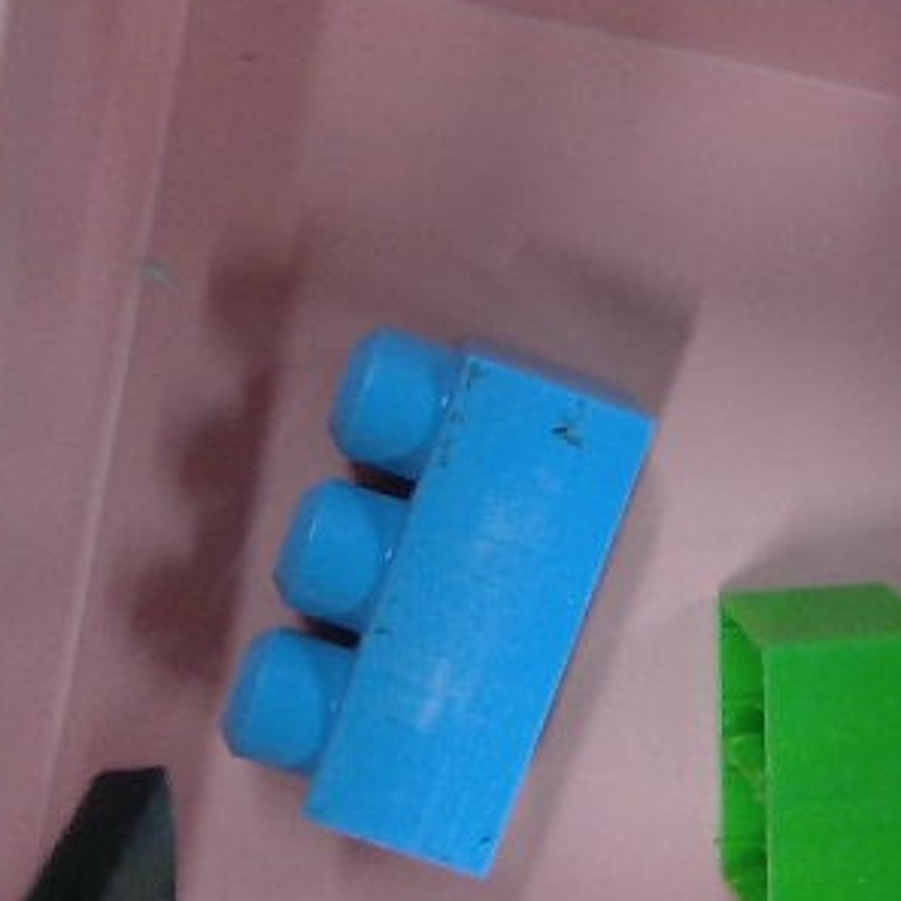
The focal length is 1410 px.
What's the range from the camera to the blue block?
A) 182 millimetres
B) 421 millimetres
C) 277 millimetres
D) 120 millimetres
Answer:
C) 277 millimetres
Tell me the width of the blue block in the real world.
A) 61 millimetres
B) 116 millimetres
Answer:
A) 61 millimetres
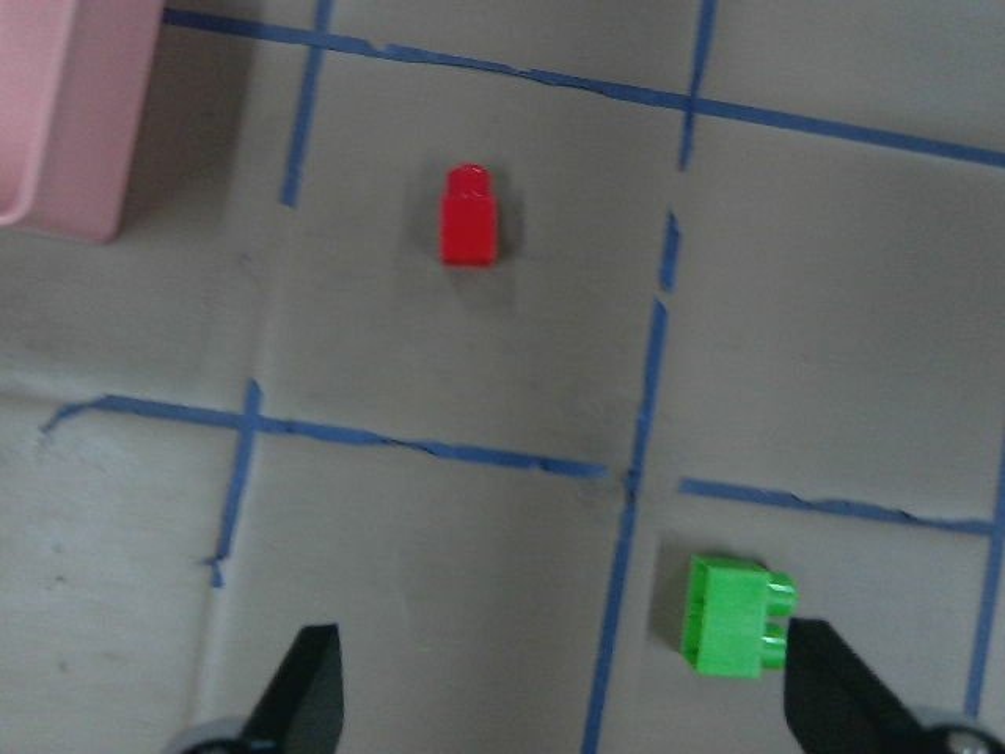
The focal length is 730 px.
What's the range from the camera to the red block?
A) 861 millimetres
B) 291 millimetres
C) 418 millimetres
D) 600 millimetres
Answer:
C) 418 millimetres
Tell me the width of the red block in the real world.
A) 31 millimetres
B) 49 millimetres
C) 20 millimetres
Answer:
A) 31 millimetres
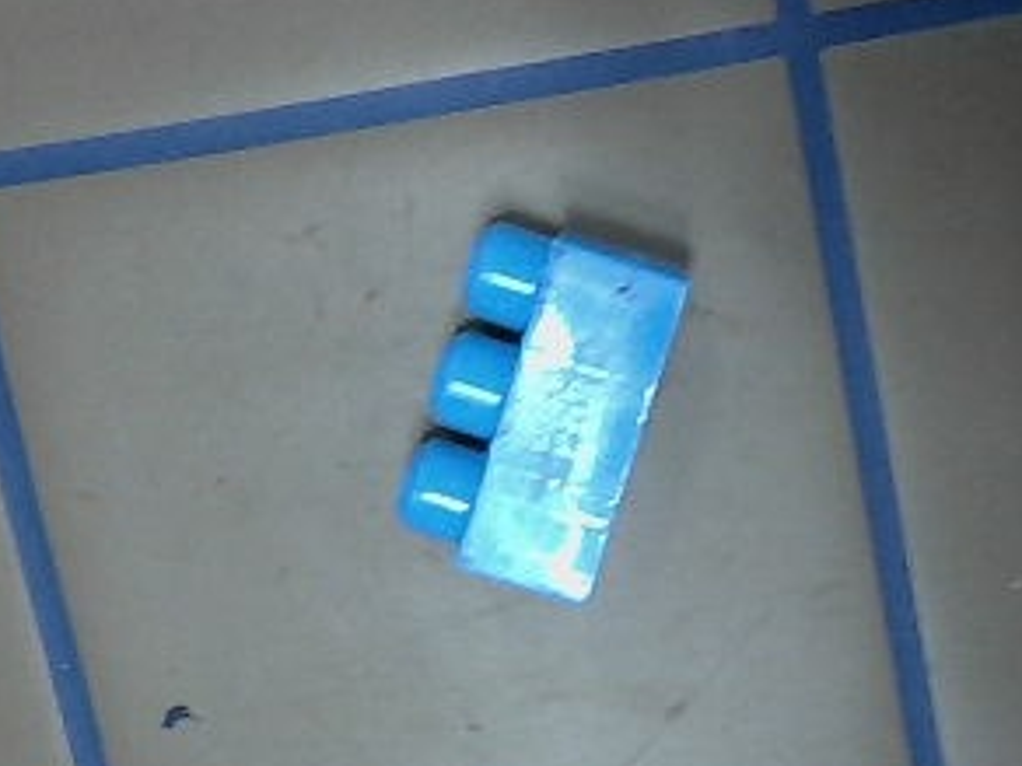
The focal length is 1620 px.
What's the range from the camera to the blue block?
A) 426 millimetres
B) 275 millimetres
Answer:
A) 426 millimetres
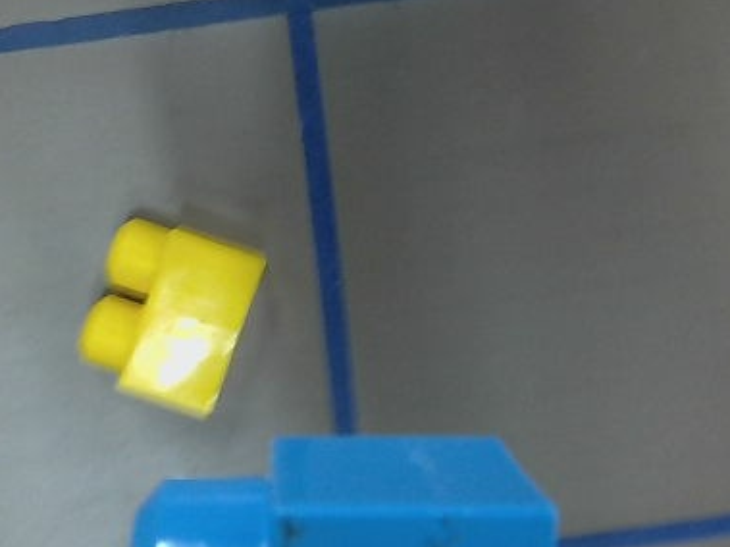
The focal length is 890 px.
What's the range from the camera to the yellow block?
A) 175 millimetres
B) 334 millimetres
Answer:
B) 334 millimetres
